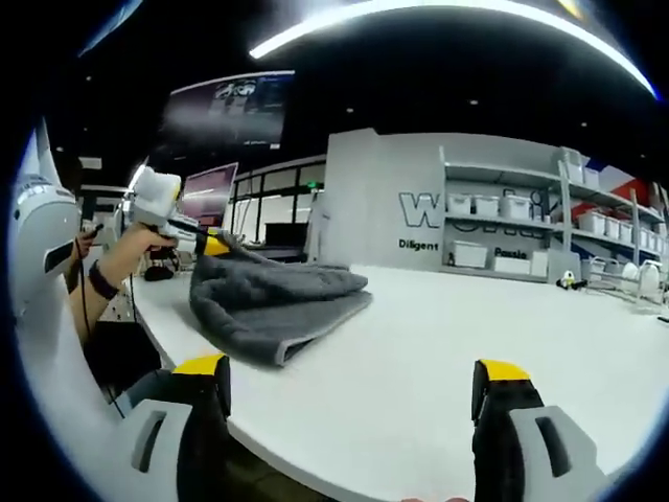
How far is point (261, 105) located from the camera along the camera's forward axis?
0.61 metres

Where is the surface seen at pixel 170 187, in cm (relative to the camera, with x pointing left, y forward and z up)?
(24.9, 23.0, 10.3)

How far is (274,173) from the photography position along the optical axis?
4.55m

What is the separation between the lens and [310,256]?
2928 mm

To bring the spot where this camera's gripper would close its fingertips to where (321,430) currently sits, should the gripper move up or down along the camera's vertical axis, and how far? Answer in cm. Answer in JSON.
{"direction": "down", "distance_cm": 6.1}

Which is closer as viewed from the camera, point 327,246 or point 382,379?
point 382,379

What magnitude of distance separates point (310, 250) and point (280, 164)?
8.676 feet

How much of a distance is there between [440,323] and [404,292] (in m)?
0.26

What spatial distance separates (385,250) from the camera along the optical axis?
2.98 m

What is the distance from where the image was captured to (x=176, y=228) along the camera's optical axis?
0.860 feet

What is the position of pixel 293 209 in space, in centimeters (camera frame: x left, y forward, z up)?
(106.3, 434.3, 102.2)

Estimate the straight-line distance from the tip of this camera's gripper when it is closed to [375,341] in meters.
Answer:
0.16

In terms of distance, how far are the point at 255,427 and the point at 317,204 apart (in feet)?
9.90

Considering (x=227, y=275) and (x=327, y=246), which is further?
(x=327, y=246)

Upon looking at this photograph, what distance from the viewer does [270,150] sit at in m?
0.64

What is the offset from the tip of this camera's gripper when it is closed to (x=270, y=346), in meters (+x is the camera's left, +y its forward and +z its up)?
(0.084, 0.066, -0.029)

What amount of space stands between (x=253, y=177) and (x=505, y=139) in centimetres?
528.4

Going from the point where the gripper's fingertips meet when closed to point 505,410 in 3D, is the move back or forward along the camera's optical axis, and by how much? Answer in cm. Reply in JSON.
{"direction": "back", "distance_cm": 7.7}

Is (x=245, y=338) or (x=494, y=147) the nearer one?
(x=245, y=338)

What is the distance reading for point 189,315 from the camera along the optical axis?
286 mm

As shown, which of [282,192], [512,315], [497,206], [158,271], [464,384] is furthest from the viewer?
[282,192]

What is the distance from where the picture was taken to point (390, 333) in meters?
0.31

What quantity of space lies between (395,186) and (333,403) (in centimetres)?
304.9

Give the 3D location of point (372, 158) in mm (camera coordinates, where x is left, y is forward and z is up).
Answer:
(-393, 2952, 1467)

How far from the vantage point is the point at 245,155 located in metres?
0.65

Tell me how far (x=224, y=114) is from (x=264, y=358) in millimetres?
832

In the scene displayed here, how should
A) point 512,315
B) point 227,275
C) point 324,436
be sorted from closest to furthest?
point 324,436 < point 227,275 < point 512,315
